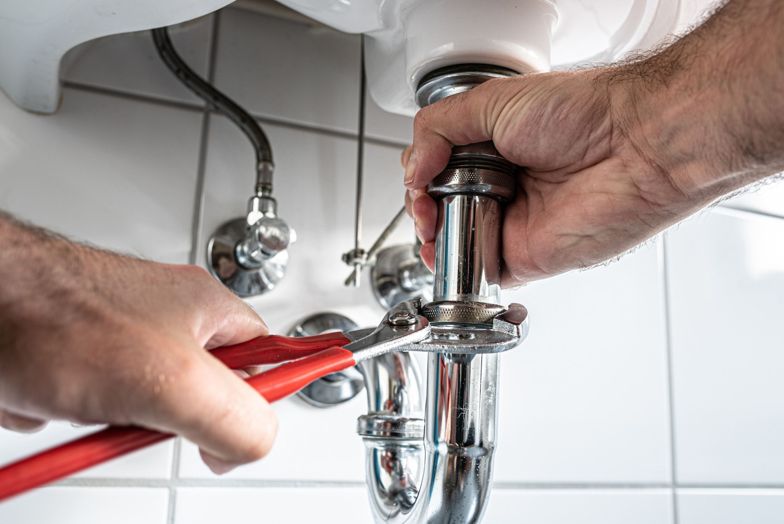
What is the Euclidean distance between the knurled nut at (473,184) and the flexible water hose at (219,107) in cm?
Answer: 19.0
What is the Euclidean distance between pixel (142,214) and pixel (200,213) in cm?
Answer: 3.7
What is the Euclidean distance between pixel (105,384) and pixel (519,270) in cm?
Answer: 26.1
At what distance from the camera does the knurled nut at (473,184) appear in cm?
Answer: 48.6
From the camera's point of view, is the flexible water hose at (219,107) or pixel (105,384) farther away?
Answer: flexible water hose at (219,107)
So how far away from us is pixel (519,270) in this picture in cm?
Answer: 53.8
distance camera pixel (200,213)
Measure in cm.
Answer: 60.4
